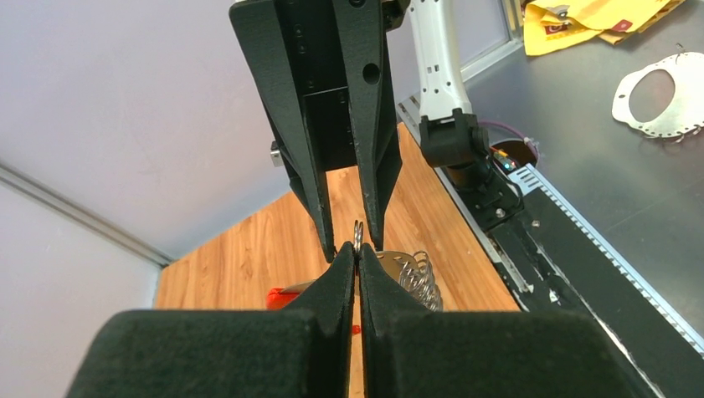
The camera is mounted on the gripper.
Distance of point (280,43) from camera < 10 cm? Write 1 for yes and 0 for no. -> 0
